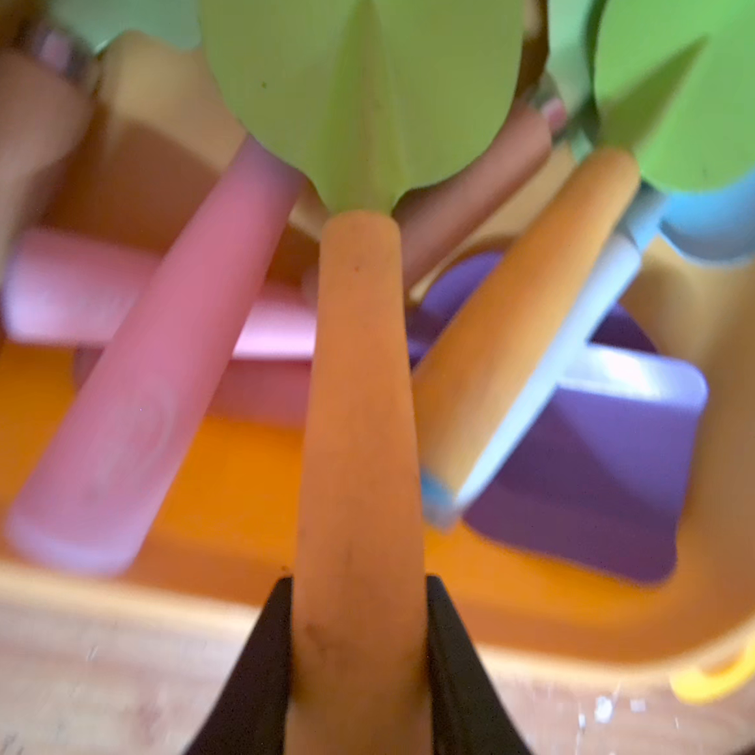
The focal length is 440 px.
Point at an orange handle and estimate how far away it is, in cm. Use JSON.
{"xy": [358, 604], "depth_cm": 7.1}
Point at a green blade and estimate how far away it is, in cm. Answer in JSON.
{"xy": [745, 40], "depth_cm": 12.8}
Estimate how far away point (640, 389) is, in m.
0.149
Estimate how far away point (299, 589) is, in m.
0.076
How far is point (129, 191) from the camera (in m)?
0.129
